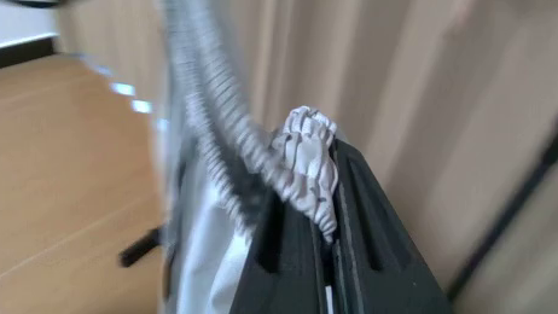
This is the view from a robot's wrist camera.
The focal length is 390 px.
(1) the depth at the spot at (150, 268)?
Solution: around 1.091 m
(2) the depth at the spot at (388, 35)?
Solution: around 0.760 m
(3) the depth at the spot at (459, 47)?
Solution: around 0.709 m
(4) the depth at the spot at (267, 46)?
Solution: around 0.978 m
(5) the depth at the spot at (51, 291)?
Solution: around 1.006 m
